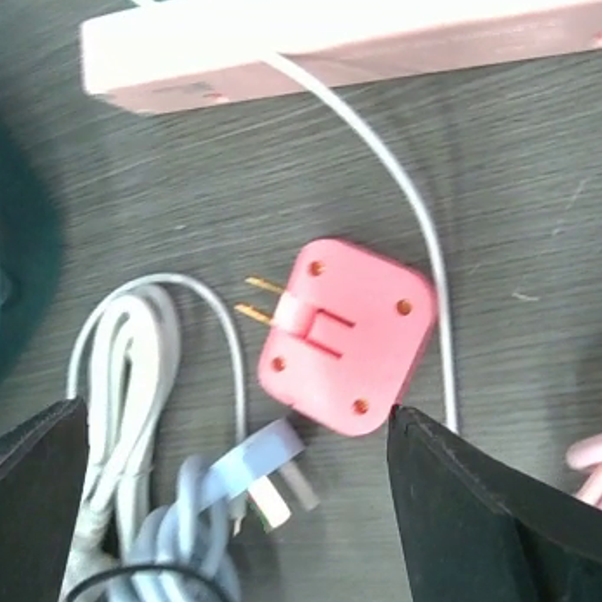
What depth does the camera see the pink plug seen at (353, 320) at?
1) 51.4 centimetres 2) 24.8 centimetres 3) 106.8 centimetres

2

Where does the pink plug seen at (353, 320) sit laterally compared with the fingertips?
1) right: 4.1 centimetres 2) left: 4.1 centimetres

1

